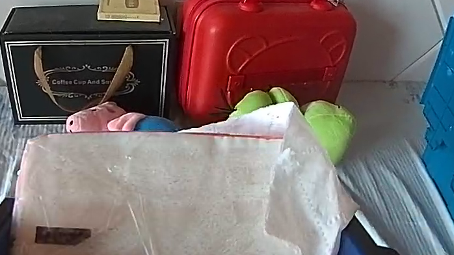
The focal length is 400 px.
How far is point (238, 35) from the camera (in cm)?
56.8
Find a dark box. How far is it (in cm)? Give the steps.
Location: (80, 49)
Edges: (4, 66), (175, 60)
Size in the image = sqrt((175 - 4)^2 + (66 - 60)^2) = 171 px
Physical size ≈ 27.7 cm
Depth = focal length * physical size / size in the image = 400 * 27.7 / 171 = 64.8 cm
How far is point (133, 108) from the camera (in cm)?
68.2
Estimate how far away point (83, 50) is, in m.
0.60
